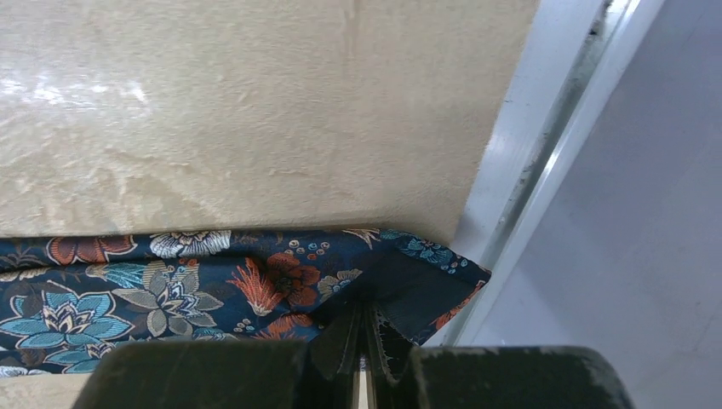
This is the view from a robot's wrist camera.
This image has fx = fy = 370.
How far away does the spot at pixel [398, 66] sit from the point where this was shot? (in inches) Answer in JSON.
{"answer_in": 3.7}

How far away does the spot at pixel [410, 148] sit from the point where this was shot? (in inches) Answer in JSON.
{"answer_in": 4.3}

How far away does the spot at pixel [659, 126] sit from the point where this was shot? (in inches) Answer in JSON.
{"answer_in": 4.6}

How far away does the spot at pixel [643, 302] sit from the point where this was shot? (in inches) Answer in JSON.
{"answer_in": 5.1}

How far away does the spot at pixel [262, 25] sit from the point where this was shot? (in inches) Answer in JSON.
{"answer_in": 3.3}

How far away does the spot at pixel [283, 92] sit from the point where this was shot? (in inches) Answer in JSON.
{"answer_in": 3.7}

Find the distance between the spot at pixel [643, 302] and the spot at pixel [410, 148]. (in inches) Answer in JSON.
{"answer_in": 4.0}

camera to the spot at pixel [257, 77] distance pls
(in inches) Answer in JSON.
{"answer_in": 3.6}

